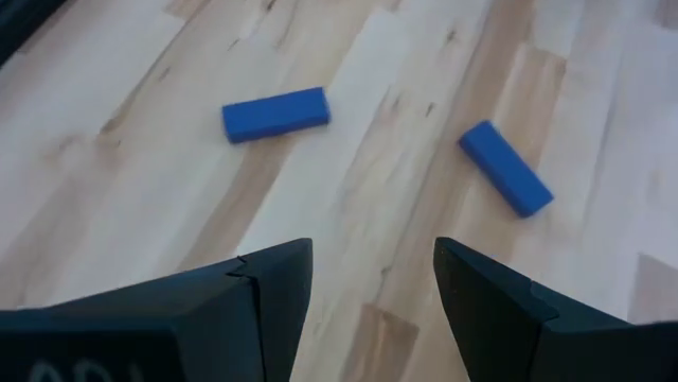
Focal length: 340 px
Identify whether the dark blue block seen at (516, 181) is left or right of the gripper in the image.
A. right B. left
A
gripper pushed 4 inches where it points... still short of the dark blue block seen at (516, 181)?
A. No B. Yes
B
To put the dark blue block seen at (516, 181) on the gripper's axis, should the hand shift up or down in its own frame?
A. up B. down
B
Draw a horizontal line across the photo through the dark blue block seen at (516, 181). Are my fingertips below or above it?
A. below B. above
A
